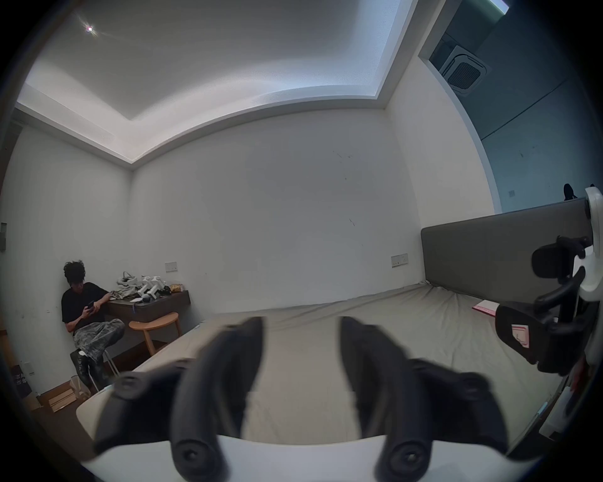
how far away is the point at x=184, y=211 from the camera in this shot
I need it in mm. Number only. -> 1511
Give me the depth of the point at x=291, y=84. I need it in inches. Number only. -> 53.3
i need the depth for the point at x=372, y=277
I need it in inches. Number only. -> 56.2
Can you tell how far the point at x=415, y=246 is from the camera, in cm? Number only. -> 141.9
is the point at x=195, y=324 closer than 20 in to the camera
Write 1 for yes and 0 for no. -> 0
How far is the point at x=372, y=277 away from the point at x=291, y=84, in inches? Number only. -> 80.4
